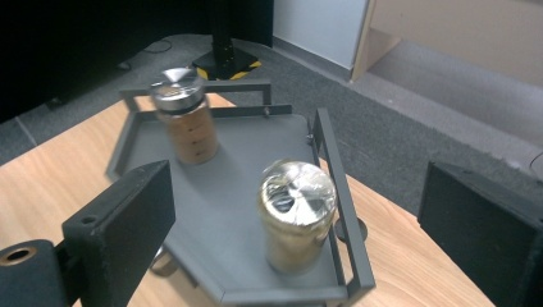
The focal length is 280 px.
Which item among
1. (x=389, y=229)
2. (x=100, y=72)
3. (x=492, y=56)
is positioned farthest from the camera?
(x=100, y=72)

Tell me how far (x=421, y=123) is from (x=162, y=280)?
5.550 feet

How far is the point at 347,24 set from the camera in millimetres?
1694

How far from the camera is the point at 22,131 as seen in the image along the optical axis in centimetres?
144.7

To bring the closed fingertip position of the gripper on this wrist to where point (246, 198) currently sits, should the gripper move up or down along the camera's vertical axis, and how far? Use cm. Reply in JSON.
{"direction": "down", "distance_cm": 5.0}

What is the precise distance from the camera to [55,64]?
4.805 ft

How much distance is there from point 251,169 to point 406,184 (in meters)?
1.257

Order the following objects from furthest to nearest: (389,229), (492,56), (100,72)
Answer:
(100,72) → (492,56) → (389,229)

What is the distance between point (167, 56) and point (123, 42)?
278 millimetres

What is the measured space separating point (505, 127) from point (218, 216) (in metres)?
1.899

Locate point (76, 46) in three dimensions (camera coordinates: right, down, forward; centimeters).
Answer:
(-105.4, -57.7, 149.3)

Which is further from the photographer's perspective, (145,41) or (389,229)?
(145,41)

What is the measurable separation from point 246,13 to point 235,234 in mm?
2002

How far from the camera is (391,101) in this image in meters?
1.785

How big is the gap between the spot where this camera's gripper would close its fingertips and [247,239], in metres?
0.217

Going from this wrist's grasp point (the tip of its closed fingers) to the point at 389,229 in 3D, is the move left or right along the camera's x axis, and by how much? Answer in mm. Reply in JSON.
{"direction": "right", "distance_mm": 195}

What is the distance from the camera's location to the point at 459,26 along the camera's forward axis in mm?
1238

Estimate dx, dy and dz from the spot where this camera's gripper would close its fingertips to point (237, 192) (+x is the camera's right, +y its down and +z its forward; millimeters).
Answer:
(-51, 42, 236)

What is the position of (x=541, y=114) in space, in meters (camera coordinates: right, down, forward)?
(1.605, -0.231, 1.648)

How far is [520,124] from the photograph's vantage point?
1602mm

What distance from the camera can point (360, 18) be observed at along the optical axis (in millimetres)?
1598

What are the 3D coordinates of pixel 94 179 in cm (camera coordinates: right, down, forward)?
(-35.5, 5.3, 55.5)

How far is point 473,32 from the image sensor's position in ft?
3.986

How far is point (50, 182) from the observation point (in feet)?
1.807

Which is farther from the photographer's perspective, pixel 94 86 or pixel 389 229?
pixel 94 86

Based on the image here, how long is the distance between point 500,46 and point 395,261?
4.076 ft

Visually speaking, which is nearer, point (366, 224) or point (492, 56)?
point (366, 224)
